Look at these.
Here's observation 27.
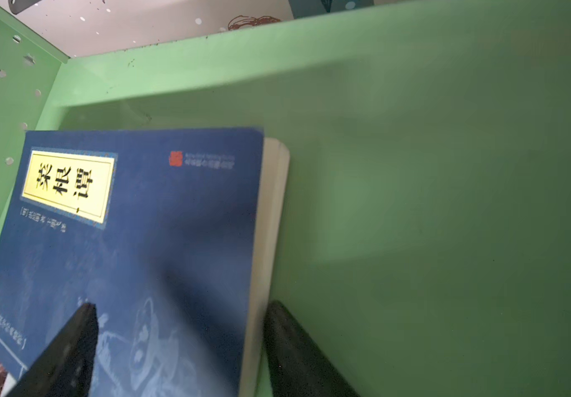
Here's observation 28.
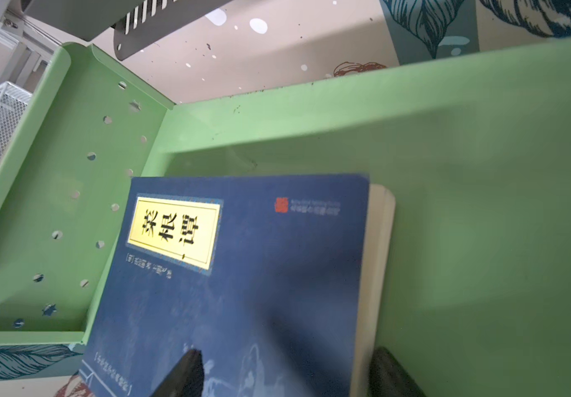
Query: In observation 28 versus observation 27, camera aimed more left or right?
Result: Left.
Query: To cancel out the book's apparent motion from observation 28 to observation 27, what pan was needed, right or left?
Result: Left.
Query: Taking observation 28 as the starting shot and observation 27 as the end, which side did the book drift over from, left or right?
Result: Right.
